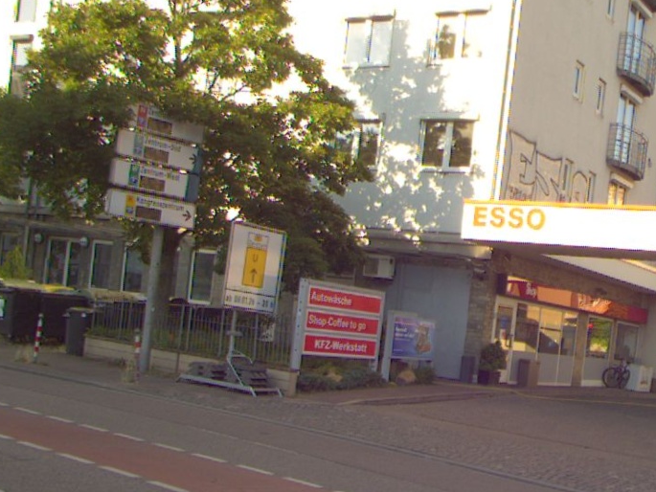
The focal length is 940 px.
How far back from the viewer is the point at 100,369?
20622 mm

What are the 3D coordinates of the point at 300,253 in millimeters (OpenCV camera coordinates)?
(-531, 171, 21067)

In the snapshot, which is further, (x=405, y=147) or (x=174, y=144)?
(x=405, y=147)

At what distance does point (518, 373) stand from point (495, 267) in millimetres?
3230

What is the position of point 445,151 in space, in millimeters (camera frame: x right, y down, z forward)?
(3131, -2394, 25080)

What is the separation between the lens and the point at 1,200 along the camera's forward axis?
36.4 metres

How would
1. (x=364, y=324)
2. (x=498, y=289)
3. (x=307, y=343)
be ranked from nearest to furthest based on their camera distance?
1. (x=307, y=343)
2. (x=364, y=324)
3. (x=498, y=289)

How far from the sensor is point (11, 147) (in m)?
20.0

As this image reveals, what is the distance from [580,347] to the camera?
28527 mm

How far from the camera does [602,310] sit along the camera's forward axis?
29089mm

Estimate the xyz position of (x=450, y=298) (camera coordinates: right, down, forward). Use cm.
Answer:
(319, 127, 2435)

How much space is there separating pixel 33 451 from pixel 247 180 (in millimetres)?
13864

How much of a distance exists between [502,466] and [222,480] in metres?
4.64

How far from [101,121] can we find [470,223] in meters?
8.40

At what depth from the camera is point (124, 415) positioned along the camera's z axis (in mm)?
13868

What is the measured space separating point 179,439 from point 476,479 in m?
3.67

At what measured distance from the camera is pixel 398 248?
2555 centimetres

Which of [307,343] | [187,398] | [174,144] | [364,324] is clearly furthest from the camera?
[174,144]

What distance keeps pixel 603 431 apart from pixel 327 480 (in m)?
9.39

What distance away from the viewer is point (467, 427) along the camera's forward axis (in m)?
16.7

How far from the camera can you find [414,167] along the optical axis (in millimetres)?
25632

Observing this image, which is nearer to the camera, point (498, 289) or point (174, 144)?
point (174, 144)

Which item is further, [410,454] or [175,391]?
[175,391]
